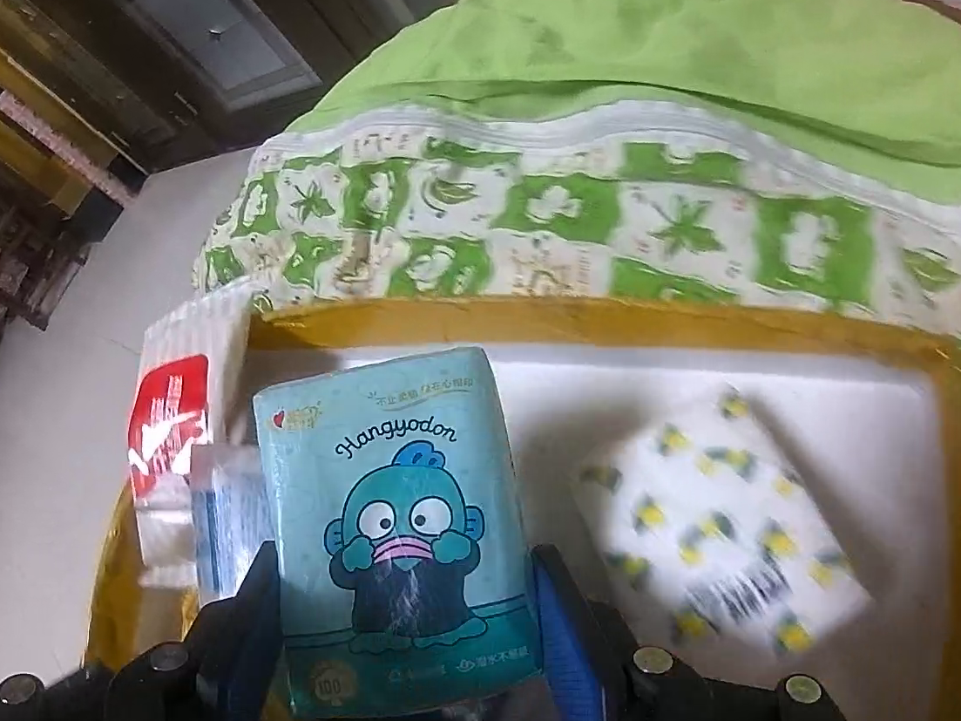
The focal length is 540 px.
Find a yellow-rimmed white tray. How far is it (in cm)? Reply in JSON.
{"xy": [589, 328], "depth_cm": 15.2}
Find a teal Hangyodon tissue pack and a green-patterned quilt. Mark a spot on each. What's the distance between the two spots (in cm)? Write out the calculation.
Teal Hangyodon tissue pack: at (397, 537), depth ≈ 10.4 cm
Green-patterned quilt: at (589, 223), depth ≈ 17.7 cm
Gap in the image plane ≈ 11.5 cm
Depth gap = 17.7 - 10.4 = 7.3 cm
Straight-line distance = √(gap in the image plane² + depth gap²) = √(11.5² + 7.3²) = 13.6 cm
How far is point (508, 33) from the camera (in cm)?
20.4
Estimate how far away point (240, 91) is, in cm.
138.1
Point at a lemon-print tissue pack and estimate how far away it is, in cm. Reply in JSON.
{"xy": [720, 520], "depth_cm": 10.6}
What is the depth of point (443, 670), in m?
0.10
